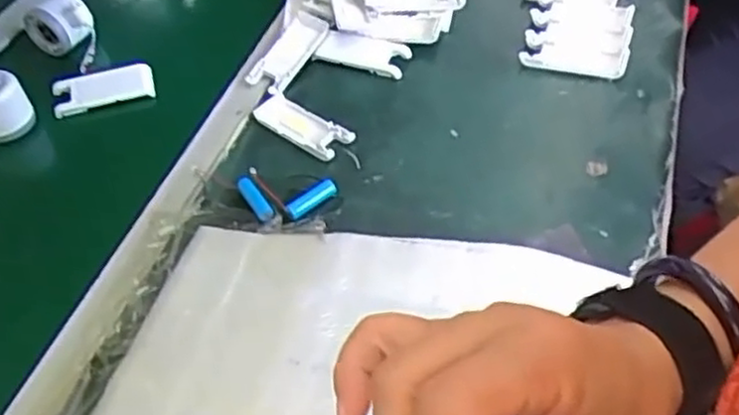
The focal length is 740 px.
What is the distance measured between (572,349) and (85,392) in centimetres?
42.9

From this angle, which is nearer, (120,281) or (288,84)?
(120,281)

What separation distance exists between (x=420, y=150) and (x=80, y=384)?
35.4 centimetres

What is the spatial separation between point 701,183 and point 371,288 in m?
0.618

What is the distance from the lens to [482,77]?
2.518 ft

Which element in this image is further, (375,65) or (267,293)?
(375,65)

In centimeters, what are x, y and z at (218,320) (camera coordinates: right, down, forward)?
(-11.9, 8.9, 58.1)

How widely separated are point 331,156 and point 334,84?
11.0 cm

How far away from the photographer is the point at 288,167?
0.700 meters

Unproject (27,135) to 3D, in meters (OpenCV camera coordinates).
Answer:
(-0.361, -0.076, 0.782)

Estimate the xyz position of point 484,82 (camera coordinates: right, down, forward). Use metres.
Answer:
(0.118, -0.128, 0.763)

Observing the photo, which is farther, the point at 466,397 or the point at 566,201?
the point at 566,201

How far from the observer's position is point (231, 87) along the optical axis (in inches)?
30.01

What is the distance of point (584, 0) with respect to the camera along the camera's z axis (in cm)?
81.1

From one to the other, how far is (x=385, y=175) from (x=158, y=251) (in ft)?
0.701

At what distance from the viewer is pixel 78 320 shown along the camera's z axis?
59.7 centimetres

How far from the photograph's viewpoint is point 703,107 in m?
0.983

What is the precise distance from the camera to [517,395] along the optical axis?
0.729 feet

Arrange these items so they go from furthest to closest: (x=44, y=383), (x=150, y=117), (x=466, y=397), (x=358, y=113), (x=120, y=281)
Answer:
(x=150, y=117), (x=358, y=113), (x=120, y=281), (x=44, y=383), (x=466, y=397)

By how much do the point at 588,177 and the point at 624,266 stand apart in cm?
10.6

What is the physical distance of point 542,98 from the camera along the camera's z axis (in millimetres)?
739

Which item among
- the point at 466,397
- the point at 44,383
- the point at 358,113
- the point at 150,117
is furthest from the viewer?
the point at 150,117

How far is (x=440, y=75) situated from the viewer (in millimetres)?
769
